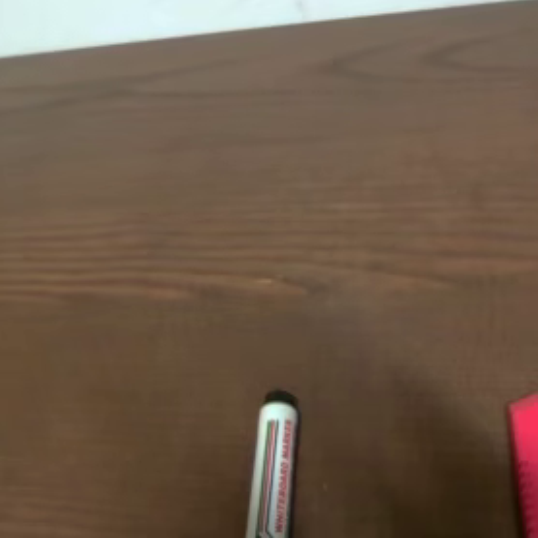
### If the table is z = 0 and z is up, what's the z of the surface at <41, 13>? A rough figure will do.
around 0.04 m

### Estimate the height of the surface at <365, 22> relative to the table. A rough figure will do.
around 0.00 m

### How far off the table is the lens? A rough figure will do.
around 0.24 m

